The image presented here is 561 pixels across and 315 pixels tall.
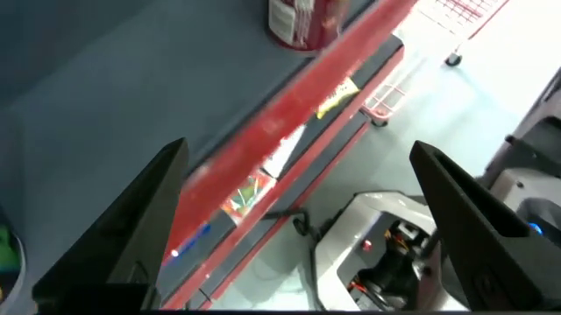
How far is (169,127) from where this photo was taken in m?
0.216

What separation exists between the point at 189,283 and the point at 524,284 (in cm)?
59.9

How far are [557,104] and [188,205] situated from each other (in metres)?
0.441

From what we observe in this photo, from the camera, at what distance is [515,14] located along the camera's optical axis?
4.937ft

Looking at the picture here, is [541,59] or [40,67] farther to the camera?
[541,59]

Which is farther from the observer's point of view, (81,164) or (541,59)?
(541,59)

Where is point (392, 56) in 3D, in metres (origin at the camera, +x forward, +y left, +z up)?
(0.757, -0.302, 0.283)

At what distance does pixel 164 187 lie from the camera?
3.79 inches

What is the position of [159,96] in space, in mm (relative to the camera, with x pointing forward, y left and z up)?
(224, 93, 52)

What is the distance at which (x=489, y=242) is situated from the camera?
0.079 metres

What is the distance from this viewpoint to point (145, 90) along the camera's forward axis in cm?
22.6

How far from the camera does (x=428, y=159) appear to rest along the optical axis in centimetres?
11.2

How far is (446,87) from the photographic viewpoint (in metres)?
1.306

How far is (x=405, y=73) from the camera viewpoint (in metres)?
1.298

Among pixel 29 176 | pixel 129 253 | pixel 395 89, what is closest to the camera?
pixel 129 253

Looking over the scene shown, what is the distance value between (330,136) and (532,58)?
1359mm

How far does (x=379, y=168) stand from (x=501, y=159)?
845 millimetres

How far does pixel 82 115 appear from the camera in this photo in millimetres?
218

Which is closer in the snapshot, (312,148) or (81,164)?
(81,164)

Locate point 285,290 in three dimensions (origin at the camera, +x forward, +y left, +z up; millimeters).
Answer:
(1062, -25, -476)

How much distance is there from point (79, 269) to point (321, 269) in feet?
2.894

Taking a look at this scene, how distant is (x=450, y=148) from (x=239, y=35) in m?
1.259

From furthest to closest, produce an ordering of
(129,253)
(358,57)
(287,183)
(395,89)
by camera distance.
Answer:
(395,89), (287,183), (358,57), (129,253)
